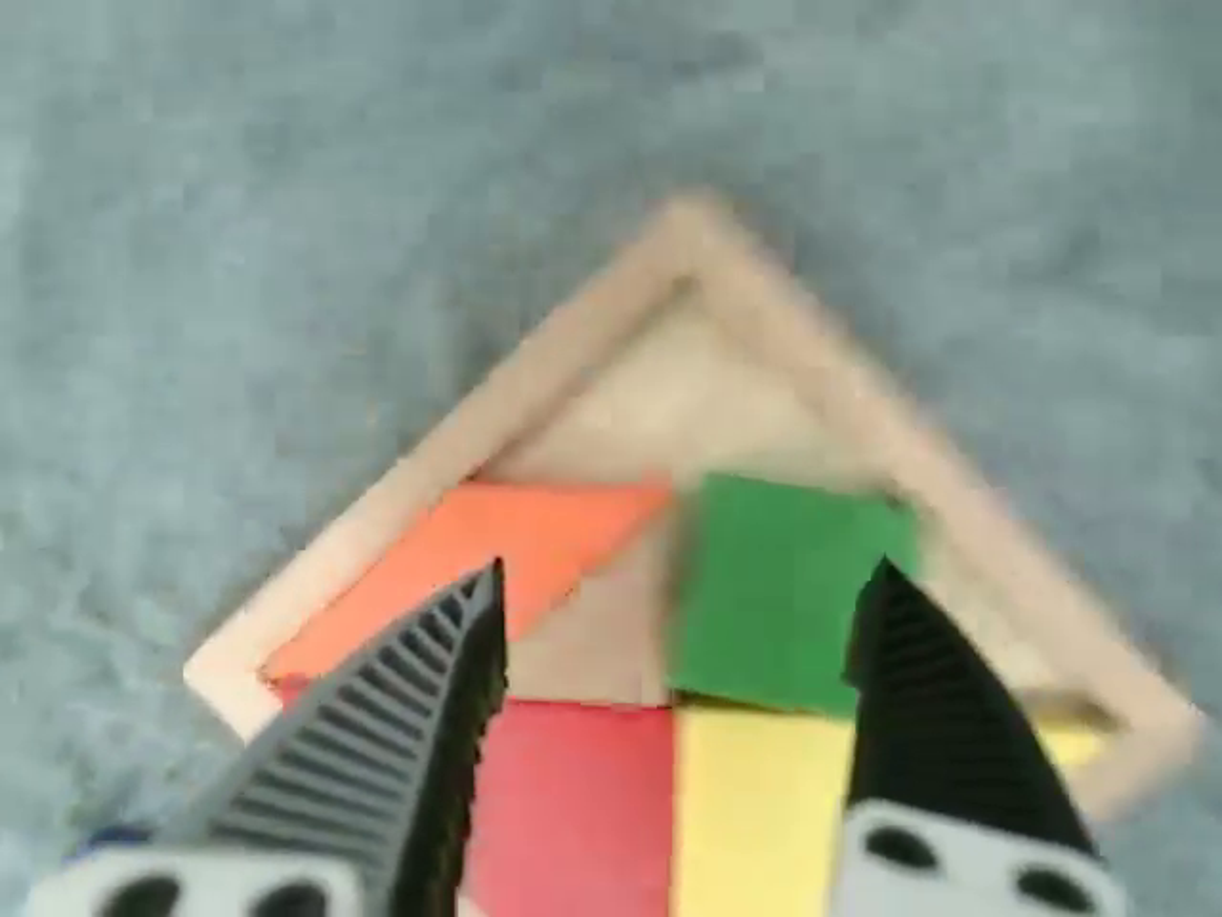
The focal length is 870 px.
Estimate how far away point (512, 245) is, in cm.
12.0
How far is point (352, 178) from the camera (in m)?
0.12
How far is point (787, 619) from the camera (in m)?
0.12
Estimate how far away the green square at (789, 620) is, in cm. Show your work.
Real size ~ 3.2 cm
Edges: (773, 708), (813, 490)
Size in pixels = sqrt((813 - 773)**2 + (708 - 490)**2) = 222 px
Depth = focal length * real size / size in pixels = 870 * 3.2 / 222 = 12.5 cm
